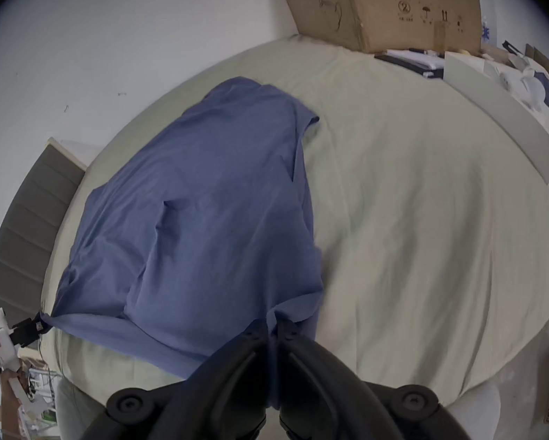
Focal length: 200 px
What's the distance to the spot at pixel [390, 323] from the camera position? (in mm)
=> 109 mm from the camera.
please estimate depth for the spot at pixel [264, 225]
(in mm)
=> About 172 mm from the camera.
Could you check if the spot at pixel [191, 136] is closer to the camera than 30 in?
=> Yes
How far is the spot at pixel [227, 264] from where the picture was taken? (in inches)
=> 6.9 in or so.
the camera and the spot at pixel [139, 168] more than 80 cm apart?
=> No
